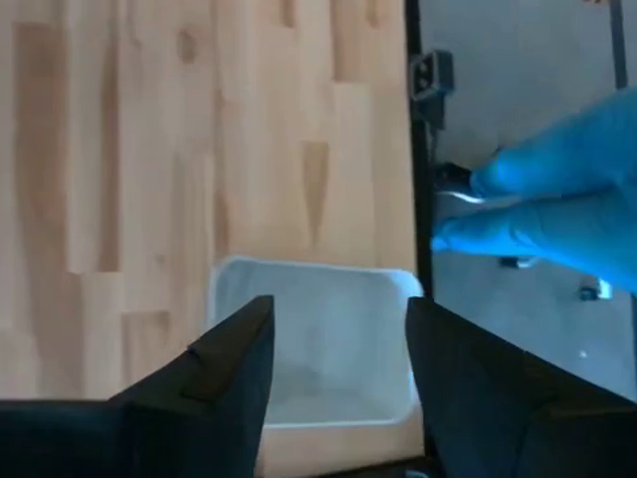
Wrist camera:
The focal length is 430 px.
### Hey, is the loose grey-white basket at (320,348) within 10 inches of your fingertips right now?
no

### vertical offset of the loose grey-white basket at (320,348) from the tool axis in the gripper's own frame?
8.2 inches down

